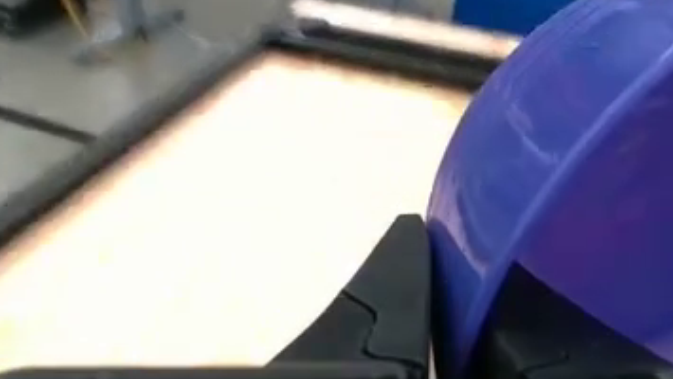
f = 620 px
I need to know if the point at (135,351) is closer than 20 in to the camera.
yes
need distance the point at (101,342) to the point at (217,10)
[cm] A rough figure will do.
309 cm
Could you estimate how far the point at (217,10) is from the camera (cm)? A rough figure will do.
322 cm
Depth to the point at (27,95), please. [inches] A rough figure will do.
94 in
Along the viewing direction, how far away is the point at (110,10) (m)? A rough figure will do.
3.05 m
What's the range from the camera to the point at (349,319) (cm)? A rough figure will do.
7 cm
